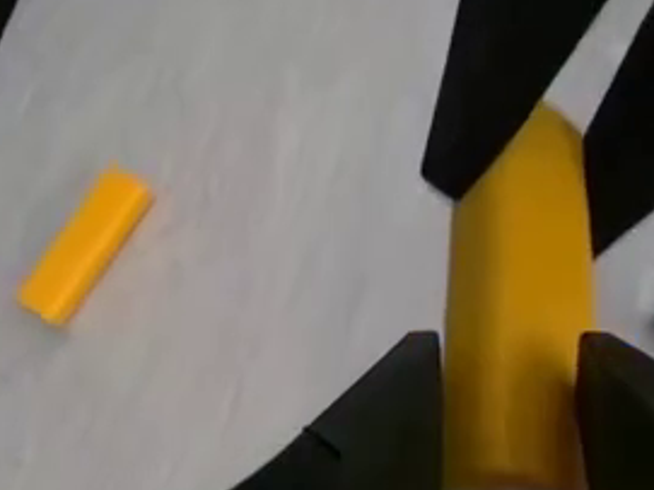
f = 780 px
Estimate the true distance between the surface at x=413, y=327 and the surface at x=119, y=269.
a) 10.7 inches
b) 3.0 inches
c) 20.2 inches
d) 5.6 inches
d
How far is the surface at x=413, y=327 from where the picture was taken?
a) 6.3 inches
b) 13.9 inches
c) 2.9 inches
b
Say how much deeper the surface at x=119, y=269 sits than the surface at x=522, y=413.
a) 11.3 inches
b) 3.6 inches
c) 2.0 inches
d) 6.4 inches
a
Tell me the distance from the viewpoint to the surface at x=445, y=225.
a) 14.3 inches
b) 22.3 inches
a
What is the distance between the camera and the surface at x=54, y=413?
a) 14.7 inches
b) 26.3 inches
a
The surface at x=445, y=225 from the surface at x=522, y=413, distance?
a) 88.3 inches
b) 21.4 inches
c) 43.5 inches
d) 10.5 inches
d
